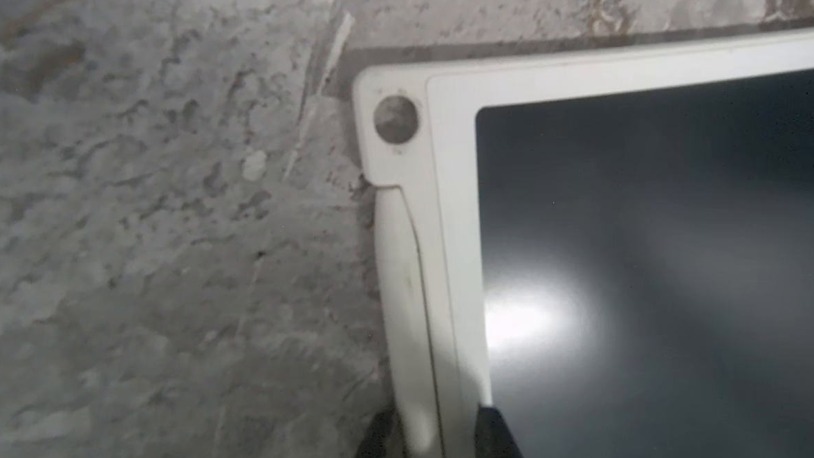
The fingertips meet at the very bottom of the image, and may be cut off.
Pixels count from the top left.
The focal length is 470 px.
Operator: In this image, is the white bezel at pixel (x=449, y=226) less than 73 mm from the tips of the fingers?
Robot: Yes
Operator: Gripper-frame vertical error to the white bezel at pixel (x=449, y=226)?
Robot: Up: 43 mm
